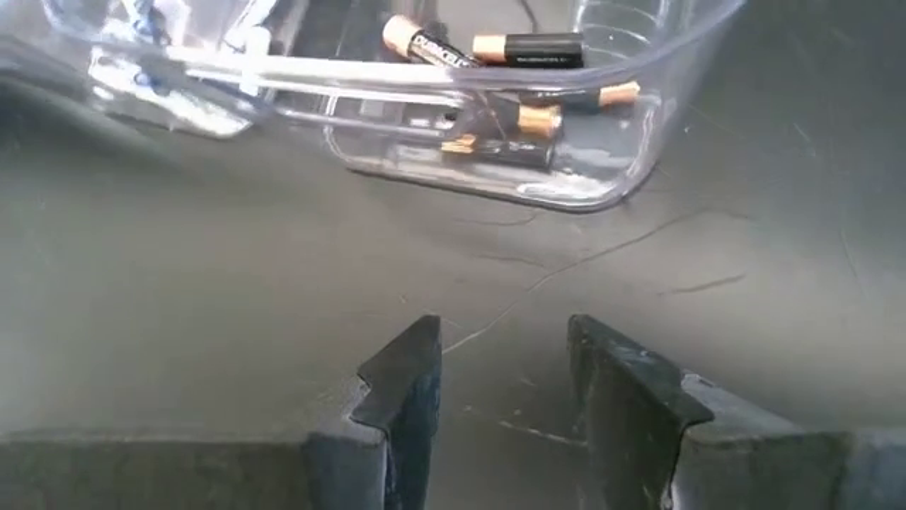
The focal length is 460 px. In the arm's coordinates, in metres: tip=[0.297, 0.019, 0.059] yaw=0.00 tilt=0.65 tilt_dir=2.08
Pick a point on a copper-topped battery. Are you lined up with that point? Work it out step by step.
Copper-topped battery: at (517, 50)
Spot straight below the gripper: (545, 341)
Offset right in the picture ≈ -0.006 m
Offset up in the picture ≈ 0.118 m
Picture right, in the arm's axes = (cos(yaw), sin(yaw)) = (cos(0.00), sin(0.00)) = (1.000, 0.000)
Picture up, in the arm's axes = (-sin(yaw), cos(yaw)) = (0.000, 1.000)
Move = offset right × picture right + offset up × picture up = -0.006 × (1.000, 0.000) + 0.118 × (0.000, 1.000) = (-0.006, 0.118) m
Target = tip + move = (0.297, 0.019) + (-0.006, 0.118) = (0.291, 0.137) m
Distance to move = √((-0.006)² + 0.118²) = 0.118 m
Lined up (within 0.02 m)? 0.118 ≥ 0.02, so no
